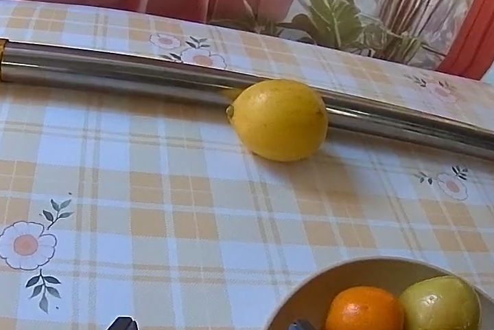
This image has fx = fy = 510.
- If the orange at <366, 315> should be pushed toward the lemon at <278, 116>, do the fingers go on its left or right side in the camera image?
- right
- Suppose the lemon and the orange at <366, 315> switched positions. On which side of the lemon would the orange at <366, 315> then be, right or left?
- left
- Rejecting the object shown lower in the frame, which of the orange at <366, 315> or the lemon would be chosen?
- the lemon
- Suppose the wrist-camera picture is spun 180 degrees. Of the orange at <366, 315> or the lemon, which ends up closer to the image's bottom?
- the lemon
